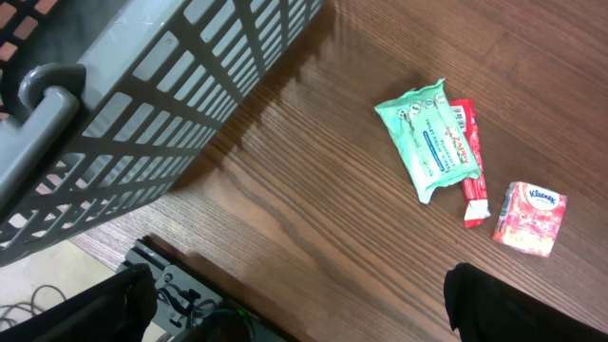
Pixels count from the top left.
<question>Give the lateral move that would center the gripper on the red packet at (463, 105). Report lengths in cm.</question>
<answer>Roughly 19.0cm right for the red packet at (463, 105).</answer>
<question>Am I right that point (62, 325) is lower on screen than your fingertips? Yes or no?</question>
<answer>Yes.</answer>
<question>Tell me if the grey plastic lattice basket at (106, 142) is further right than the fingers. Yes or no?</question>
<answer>no</answer>
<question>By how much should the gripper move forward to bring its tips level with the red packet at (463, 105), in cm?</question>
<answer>Approx. 29.6cm.</answer>
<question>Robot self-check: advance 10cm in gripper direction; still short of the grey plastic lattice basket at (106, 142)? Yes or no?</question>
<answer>no</answer>
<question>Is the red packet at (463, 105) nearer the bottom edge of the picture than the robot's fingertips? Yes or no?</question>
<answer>No.</answer>
